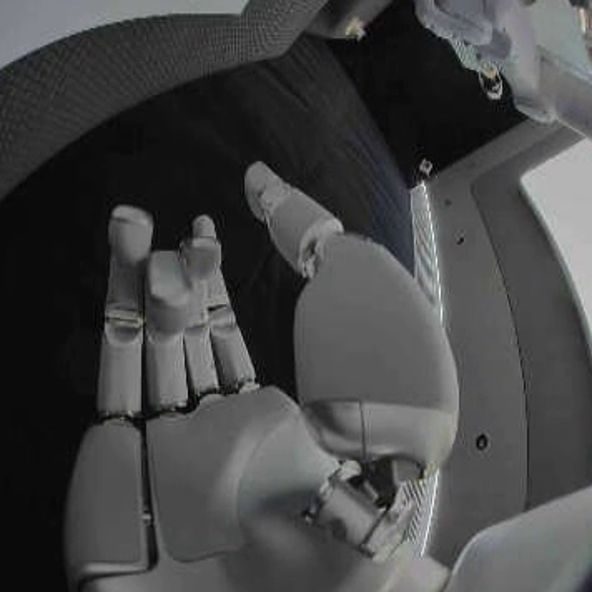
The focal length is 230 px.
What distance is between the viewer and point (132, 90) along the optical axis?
0.18 metres

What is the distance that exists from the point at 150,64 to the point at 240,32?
0.21 m

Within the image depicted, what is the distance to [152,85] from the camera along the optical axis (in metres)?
0.21

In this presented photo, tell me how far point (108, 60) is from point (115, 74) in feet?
0.08

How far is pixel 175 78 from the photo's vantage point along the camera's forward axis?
249 mm

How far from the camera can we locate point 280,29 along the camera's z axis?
391mm

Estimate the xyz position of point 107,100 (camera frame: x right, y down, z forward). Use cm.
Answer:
(-21.5, -18.0, 15.5)

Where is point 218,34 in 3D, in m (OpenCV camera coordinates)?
(-0.111, -0.334, 0.239)

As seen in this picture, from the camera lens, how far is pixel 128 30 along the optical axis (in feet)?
0.36

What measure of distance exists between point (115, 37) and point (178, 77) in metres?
0.17

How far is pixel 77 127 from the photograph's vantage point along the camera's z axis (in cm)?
13.8

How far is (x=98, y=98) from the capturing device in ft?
0.46

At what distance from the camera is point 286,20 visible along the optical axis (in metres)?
0.37

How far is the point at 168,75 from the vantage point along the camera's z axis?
0.23 meters

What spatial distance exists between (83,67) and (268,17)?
1.270 feet

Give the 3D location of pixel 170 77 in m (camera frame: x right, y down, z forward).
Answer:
(-0.183, -0.264, 0.233)

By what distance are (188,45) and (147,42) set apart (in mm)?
90
